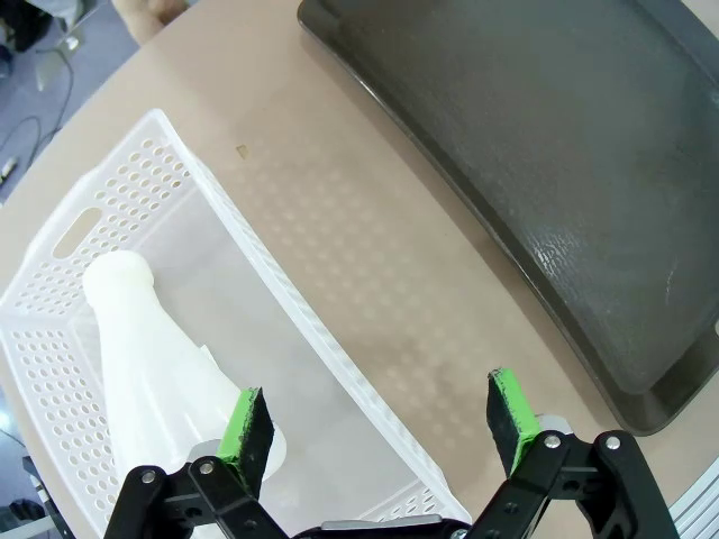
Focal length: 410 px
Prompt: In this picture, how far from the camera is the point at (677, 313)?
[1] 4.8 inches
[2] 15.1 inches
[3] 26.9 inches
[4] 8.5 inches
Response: [4] 8.5 inches

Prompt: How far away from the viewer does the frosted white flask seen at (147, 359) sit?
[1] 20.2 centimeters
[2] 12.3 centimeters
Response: [1] 20.2 centimeters

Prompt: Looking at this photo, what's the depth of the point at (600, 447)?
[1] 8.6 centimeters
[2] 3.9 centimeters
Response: [1] 8.6 centimeters

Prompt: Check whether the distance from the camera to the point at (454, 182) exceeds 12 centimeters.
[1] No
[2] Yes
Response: [2] Yes

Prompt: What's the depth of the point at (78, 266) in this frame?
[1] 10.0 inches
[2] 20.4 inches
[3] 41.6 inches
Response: [1] 10.0 inches

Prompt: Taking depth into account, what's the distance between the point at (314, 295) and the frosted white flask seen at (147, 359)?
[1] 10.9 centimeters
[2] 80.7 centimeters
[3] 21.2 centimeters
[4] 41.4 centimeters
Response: [1] 10.9 centimeters

